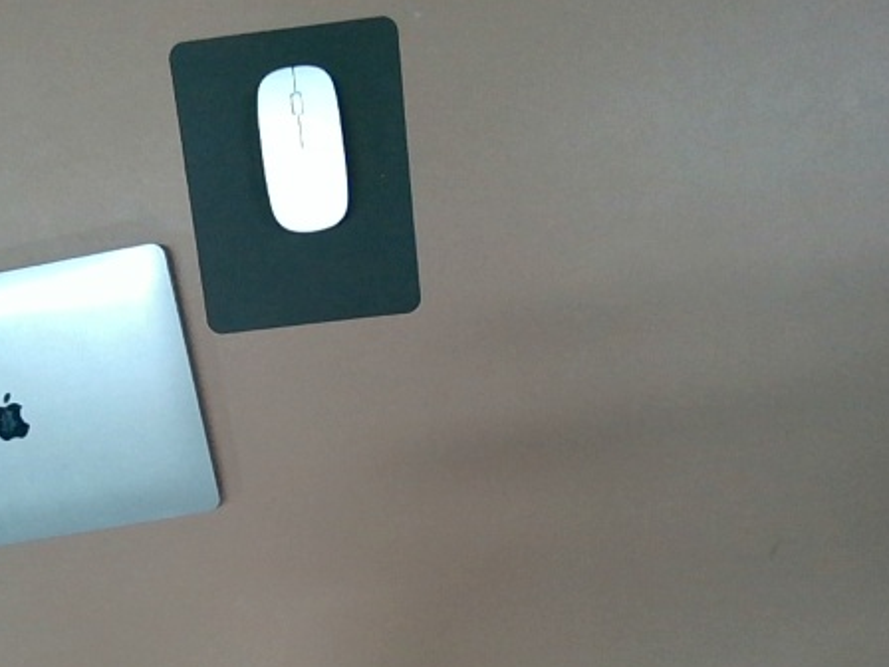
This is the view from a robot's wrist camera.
| the white mouse at pixel (x=300, y=132) longest dimension | 0.114 m |
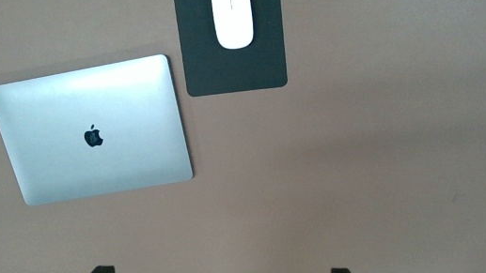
| the silver laptop longest dimension | 0.303 m |
